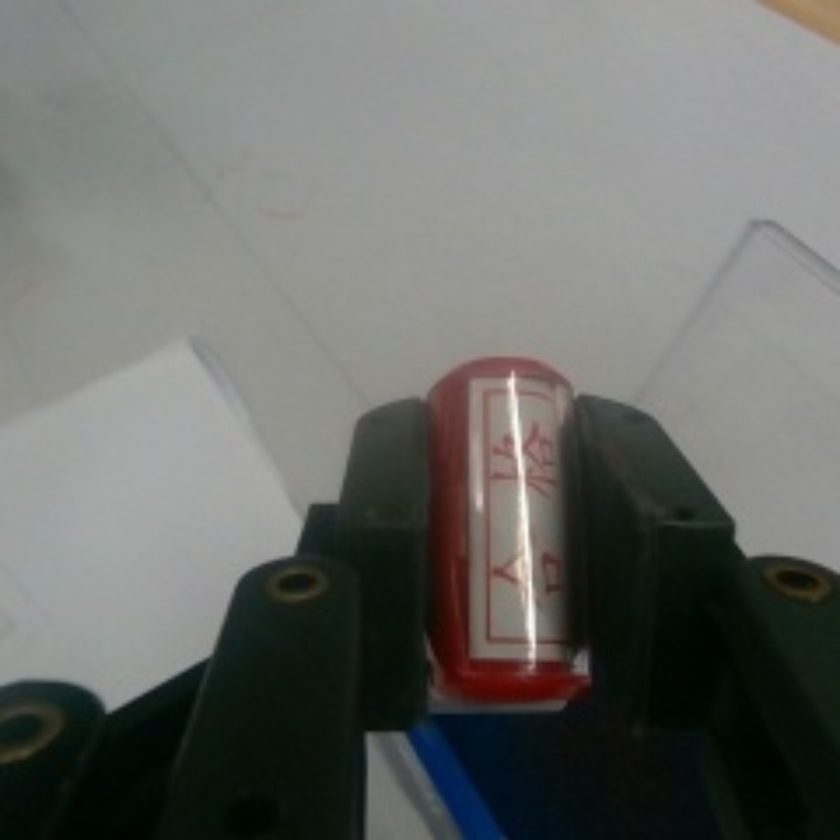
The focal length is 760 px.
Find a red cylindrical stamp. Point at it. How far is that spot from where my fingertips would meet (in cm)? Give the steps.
Where the fingertips would meet: pixel (492, 463), depth: about 11.2 cm
Red cylindrical stamp: pixel (509, 526), depth: about 9.2 cm
Forward = object depth - fingertip depth = 9.2 - 11.2 = -2.0 cm
Right of the fingertips: about 0.0 cm
Down from the fingertips: about 0.6 cm
Distance = sqrt(forward^2 + right^2 + down^2) = sqrt((-2.0)^2 + 0.0^2 + 0.6^2) = 2.1 cm
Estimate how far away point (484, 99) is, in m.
0.35
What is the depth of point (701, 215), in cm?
30.1
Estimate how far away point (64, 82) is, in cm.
35.9
